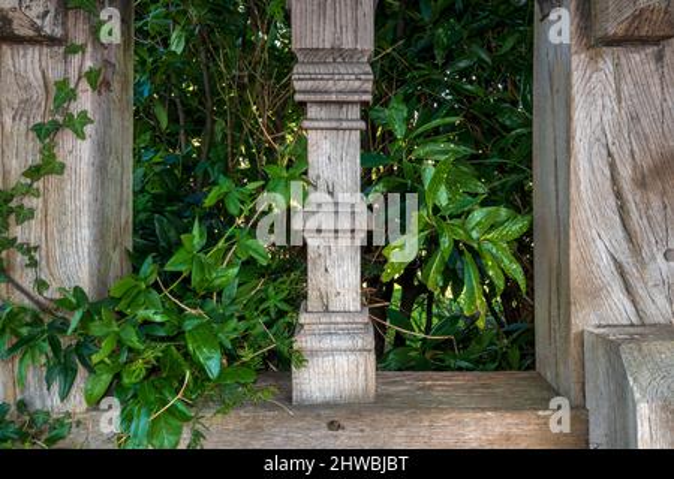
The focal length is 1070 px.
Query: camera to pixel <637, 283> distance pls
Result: 1.69 m
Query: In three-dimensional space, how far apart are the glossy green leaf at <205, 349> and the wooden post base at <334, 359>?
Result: 0.21 m
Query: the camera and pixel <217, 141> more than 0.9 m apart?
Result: yes
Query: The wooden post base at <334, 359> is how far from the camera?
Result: 1.67 m
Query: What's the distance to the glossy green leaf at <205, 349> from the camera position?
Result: 1.59 m
